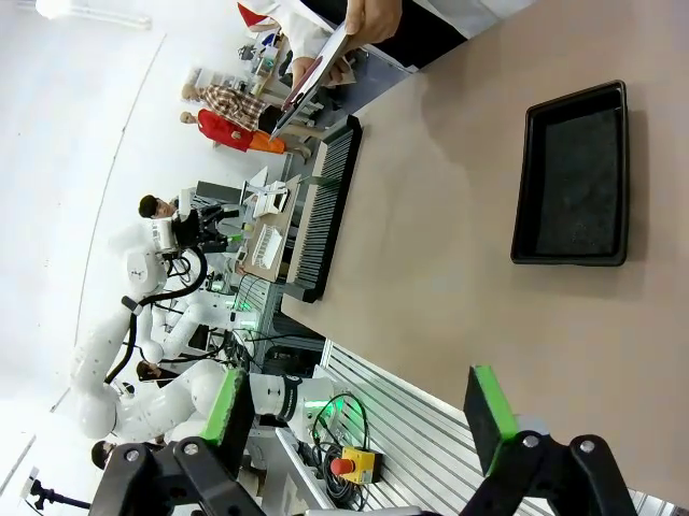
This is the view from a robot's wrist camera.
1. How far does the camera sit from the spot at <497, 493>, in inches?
3.8
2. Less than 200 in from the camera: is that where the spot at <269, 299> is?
Yes.
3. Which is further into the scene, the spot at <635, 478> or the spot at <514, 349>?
spot at <514, 349>
